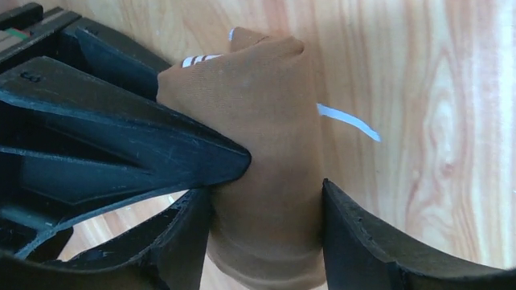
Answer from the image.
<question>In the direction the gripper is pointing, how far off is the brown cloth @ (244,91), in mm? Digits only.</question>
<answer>7</answer>
